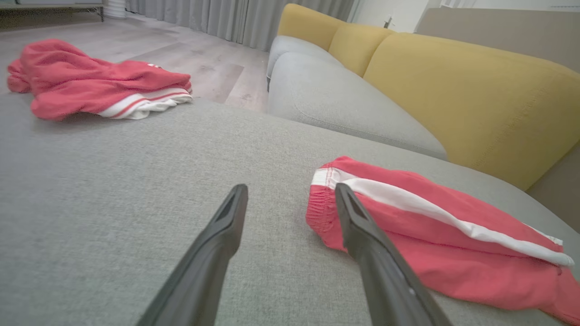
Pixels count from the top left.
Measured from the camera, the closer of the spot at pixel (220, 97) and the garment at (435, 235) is the garment at (435, 235).
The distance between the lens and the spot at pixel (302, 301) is 15.3 cm.
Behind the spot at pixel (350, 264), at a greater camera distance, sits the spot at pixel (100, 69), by 9.0 cm.
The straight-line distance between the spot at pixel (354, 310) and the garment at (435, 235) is 10.7 cm.
